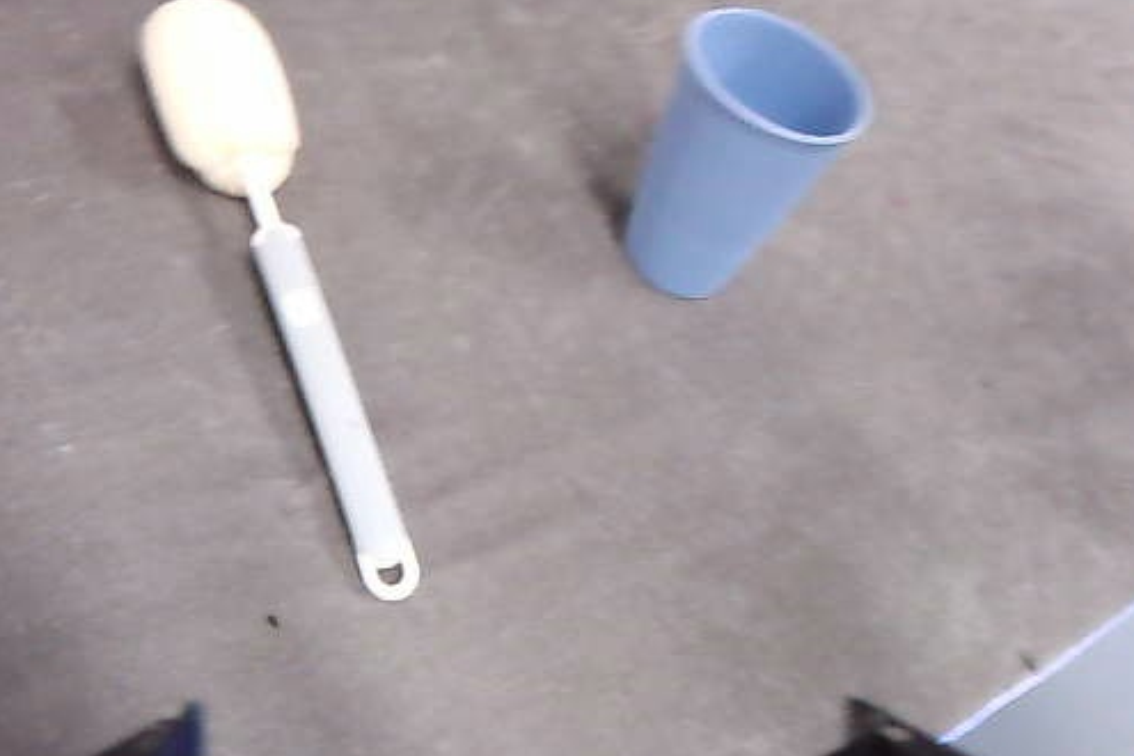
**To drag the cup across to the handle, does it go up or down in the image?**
down

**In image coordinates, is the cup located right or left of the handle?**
right

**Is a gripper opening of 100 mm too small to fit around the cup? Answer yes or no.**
no

